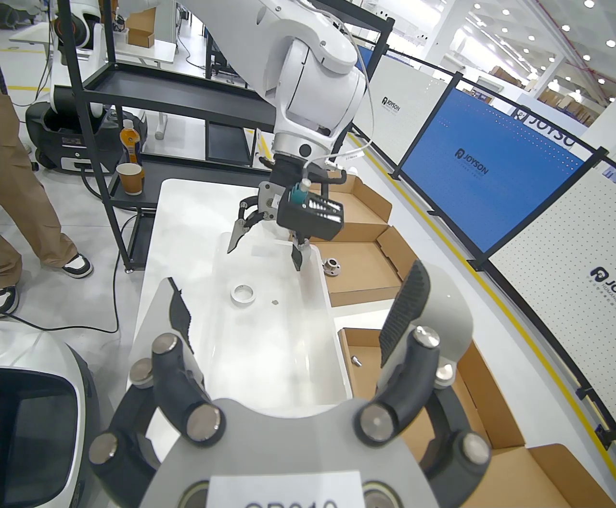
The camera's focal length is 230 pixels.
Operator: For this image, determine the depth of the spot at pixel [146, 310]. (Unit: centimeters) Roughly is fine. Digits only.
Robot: 38
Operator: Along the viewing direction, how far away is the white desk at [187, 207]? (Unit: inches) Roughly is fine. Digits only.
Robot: 22
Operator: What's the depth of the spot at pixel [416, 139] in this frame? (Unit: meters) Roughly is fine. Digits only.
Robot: 2.37
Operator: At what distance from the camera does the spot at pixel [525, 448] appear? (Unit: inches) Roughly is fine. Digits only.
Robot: 13
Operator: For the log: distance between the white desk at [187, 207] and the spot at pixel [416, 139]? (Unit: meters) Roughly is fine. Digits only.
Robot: 2.59
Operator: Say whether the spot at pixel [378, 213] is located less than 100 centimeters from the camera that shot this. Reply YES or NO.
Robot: YES
